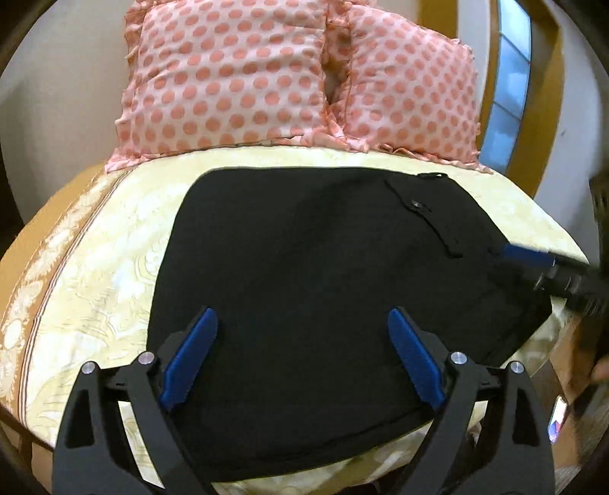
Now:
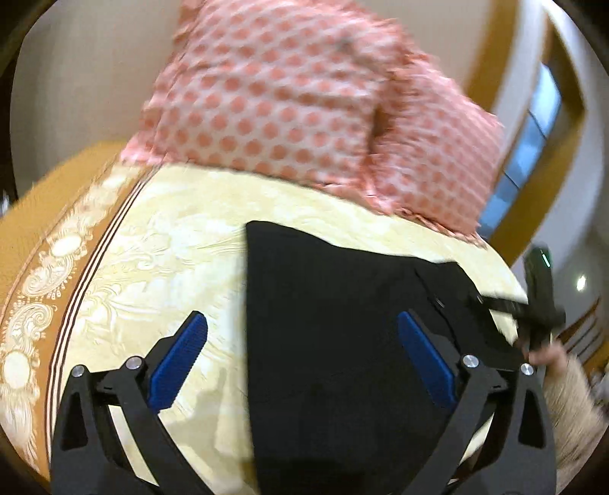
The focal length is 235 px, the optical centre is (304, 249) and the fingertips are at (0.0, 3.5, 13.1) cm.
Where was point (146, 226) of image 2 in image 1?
[119, 206]
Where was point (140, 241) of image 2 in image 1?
[113, 217]
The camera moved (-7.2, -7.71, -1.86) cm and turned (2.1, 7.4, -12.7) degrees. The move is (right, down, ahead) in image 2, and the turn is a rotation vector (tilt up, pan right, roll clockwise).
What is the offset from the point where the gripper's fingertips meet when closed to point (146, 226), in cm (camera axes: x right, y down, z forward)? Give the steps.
Same point in image 1: (119, 206)
Lens distortion: too large to triangulate
Estimated depth ≈ 22.2 cm
Right of the camera ≈ -18.0 cm
Down from the camera ≈ -2.5 cm
From the fingertips = (right, down, depth) − fingertips = (-18.0, -2.5, 22.2) − (0.0, 3.5, 13.1) = (-18.0, -6.0, 9.1) cm
Between the fingers? no
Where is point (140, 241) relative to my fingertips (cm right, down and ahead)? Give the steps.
Same point in image 1: (113, 217)
Lens distortion: too large to triangulate
Estimated depth ≈ 20.5 cm
Right of the camera ≈ -17.5 cm
Down from the camera ≈ -0.8 cm
From the fingertips = (right, down, depth) − fingertips = (-17.5, -0.8, 20.5) − (0.0, 3.5, 13.1) = (-17.5, -4.3, 7.4) cm
Between the fingers? no
